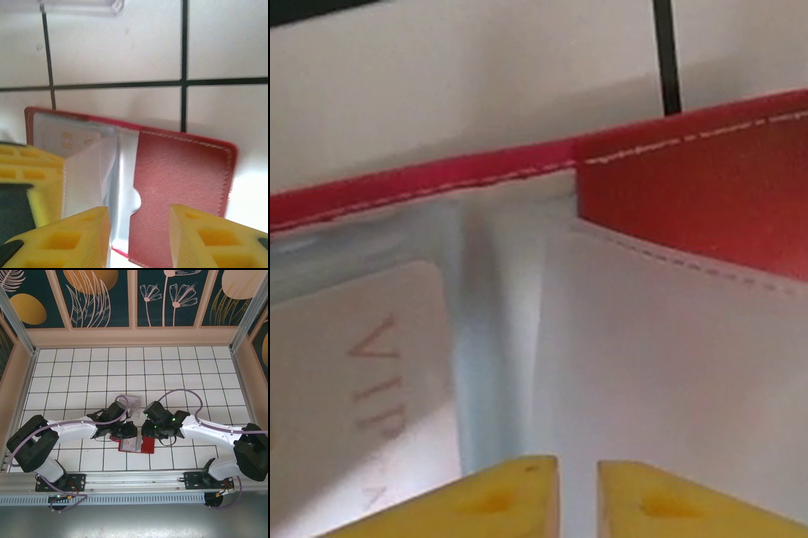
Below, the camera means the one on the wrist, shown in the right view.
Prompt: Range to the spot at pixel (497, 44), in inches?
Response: 4.4 inches.

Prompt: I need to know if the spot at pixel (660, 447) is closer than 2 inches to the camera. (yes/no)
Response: No.

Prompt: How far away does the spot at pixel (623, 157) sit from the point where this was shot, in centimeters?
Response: 12.4 centimeters.

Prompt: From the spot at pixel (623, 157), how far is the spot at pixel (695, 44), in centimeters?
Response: 2.7 centimeters.

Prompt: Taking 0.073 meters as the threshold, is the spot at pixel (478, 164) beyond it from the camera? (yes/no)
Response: Yes.

